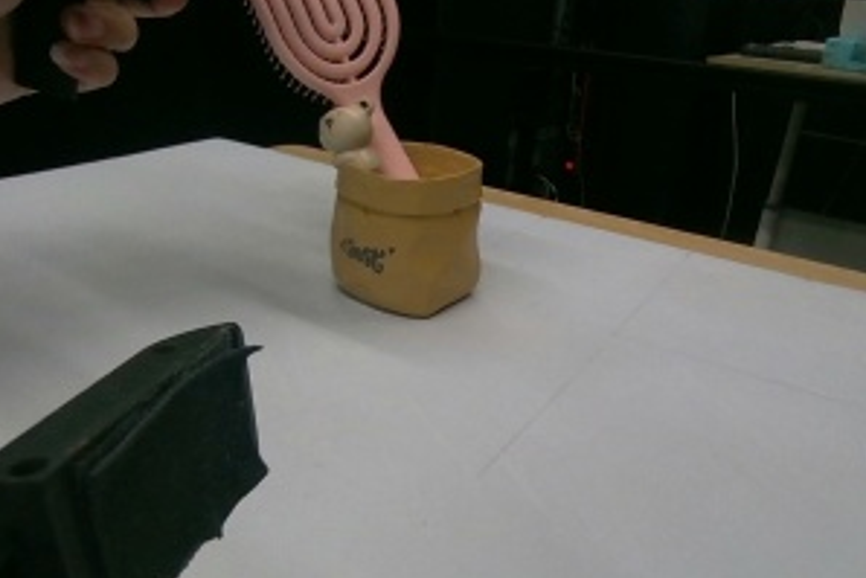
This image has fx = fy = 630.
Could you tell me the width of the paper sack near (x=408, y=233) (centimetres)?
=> Approx. 7.7cm.
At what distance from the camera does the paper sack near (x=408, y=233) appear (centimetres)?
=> Approx. 31.4cm.
